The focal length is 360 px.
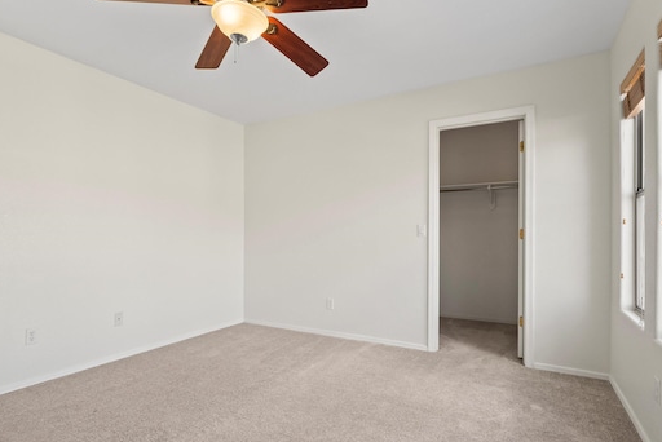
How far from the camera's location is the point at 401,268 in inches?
144

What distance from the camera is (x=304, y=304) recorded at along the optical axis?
4.22m

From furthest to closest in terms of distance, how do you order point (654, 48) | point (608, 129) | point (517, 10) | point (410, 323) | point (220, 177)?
point (220, 177) > point (410, 323) > point (608, 129) > point (517, 10) > point (654, 48)

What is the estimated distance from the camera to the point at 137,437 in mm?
1985

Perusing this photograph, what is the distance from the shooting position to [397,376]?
2839mm

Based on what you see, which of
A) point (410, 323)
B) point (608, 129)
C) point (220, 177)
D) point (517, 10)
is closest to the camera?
point (517, 10)

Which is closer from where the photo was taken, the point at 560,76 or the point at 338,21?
the point at 338,21

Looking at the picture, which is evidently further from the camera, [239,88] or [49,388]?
[239,88]

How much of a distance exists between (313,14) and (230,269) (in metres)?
3.11

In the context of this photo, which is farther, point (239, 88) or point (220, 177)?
point (220, 177)

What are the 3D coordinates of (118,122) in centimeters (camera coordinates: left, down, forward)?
(196, -91, 338)

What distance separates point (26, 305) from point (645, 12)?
14.5 ft

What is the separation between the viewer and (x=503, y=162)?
15.1 ft

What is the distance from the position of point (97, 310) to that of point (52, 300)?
0.37 meters

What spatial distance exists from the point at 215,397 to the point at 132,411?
0.50 metres

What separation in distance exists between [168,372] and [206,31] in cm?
263

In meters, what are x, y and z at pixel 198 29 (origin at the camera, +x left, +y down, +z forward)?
(0.92, -1.33, 2.56)

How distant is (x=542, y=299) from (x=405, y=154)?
180 cm

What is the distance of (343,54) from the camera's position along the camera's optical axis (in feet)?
9.57

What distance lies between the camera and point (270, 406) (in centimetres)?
235

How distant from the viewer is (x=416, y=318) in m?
3.55

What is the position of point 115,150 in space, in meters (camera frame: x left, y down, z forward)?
(1.98, -0.64, 3.36)

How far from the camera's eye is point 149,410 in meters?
2.30
